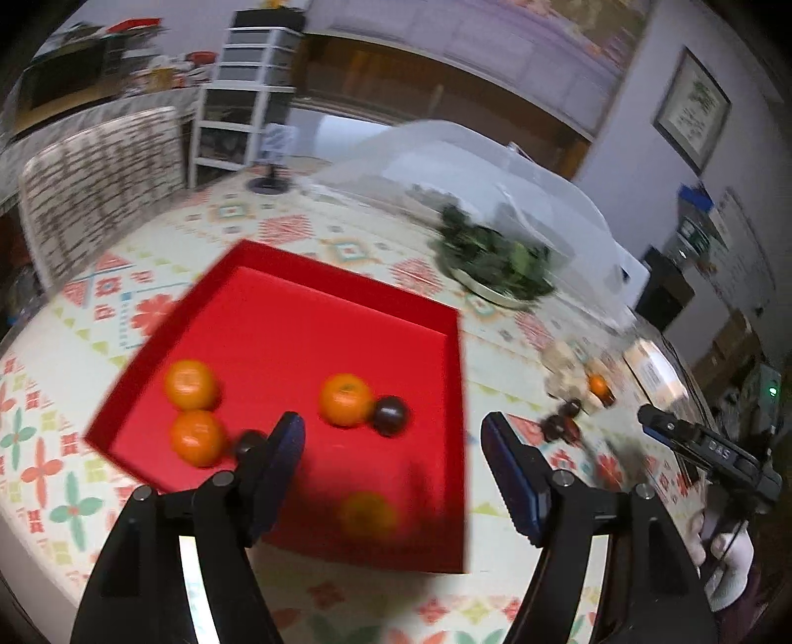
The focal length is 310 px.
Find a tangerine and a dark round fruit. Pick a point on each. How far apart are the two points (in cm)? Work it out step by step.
Tangerine: pixel (345, 399), depth ~ 19.2 cm
Dark round fruit: pixel (391, 414), depth ~ 20.4 cm
Offset in the image plane ~ 3.3 cm
Depth offset = 20.4 - 19.2 = 1.2 cm
Distance = sqrt(offset in the image plane**2 + depth offset**2) = sqrt(3.3**2 + 1.2**2) = 3.5 cm
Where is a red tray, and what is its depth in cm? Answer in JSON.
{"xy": [276, 320], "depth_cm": 25.4}
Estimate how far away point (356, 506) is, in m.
0.15
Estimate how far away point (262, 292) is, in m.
0.27
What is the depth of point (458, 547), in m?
0.15
